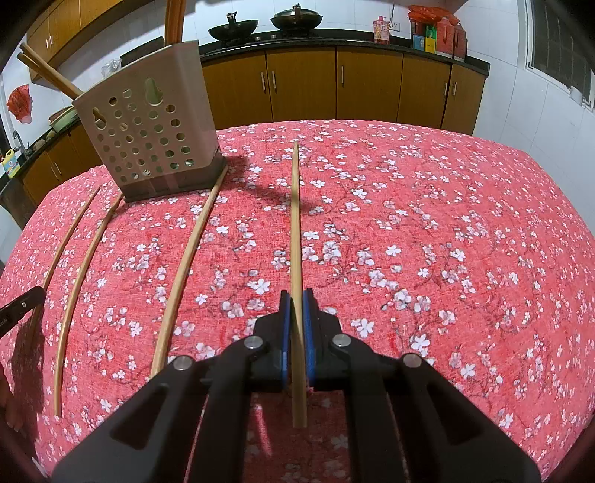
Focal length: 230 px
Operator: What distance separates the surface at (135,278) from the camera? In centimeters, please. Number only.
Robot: 14
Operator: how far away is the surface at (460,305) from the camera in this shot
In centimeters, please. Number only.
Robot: 12
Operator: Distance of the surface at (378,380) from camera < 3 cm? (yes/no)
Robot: No
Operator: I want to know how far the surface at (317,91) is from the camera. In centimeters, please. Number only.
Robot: 109
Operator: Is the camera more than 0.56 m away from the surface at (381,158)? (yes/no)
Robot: No
